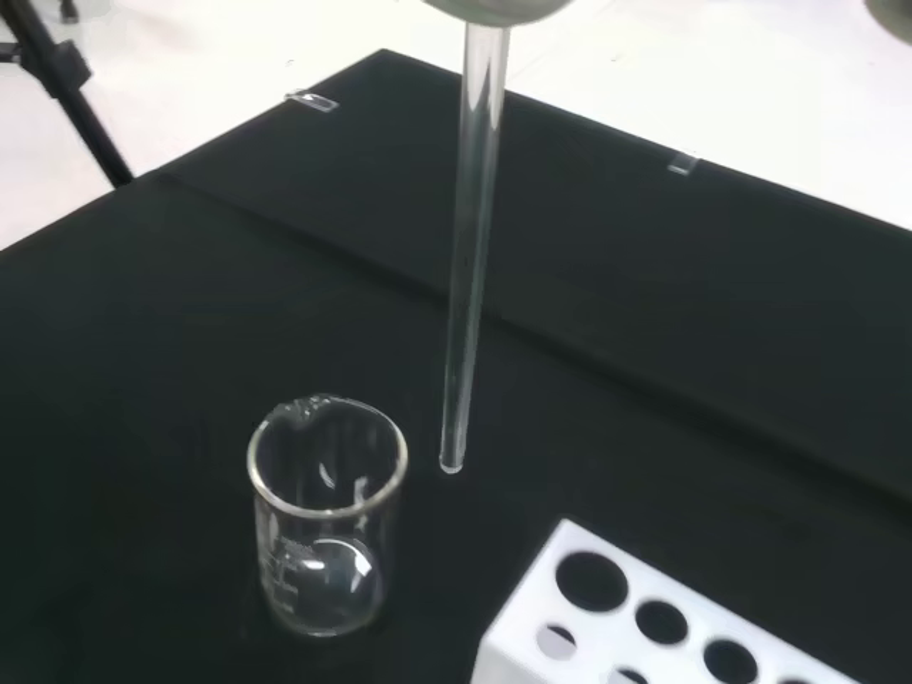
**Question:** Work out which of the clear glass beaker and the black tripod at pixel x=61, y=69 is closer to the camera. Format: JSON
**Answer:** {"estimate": "clear glass beaker"}

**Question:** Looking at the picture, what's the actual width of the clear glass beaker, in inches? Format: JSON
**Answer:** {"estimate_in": 2.3}

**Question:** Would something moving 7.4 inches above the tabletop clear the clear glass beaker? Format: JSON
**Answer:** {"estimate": true}

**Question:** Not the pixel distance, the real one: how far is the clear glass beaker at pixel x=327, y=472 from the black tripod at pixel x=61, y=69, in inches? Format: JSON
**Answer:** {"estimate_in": 17.5}

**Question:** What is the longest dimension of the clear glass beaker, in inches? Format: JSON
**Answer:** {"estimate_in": 4.6}

